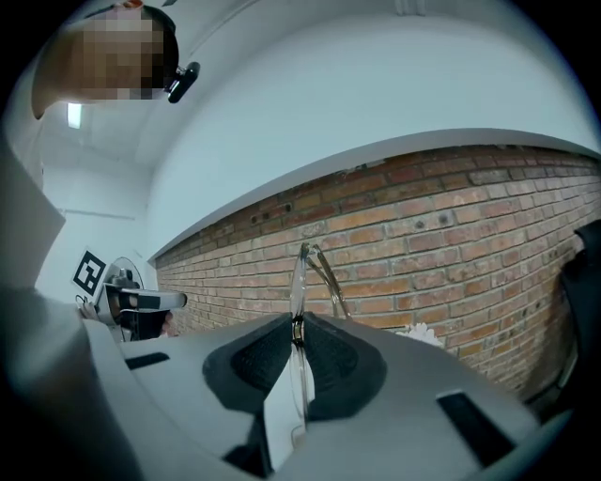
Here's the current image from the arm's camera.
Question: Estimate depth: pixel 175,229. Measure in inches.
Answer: About 32.5 inches from the camera.

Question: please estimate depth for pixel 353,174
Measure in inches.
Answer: The depth is 18.1 inches.

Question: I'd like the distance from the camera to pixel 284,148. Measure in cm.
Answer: That's 42.9 centimeters.

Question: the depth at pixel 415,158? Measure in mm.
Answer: Somewhere near 361 millimeters.

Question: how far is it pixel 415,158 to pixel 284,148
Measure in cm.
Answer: My estimate is 45.4 centimeters.

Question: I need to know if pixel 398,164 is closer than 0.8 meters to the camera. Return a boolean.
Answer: true

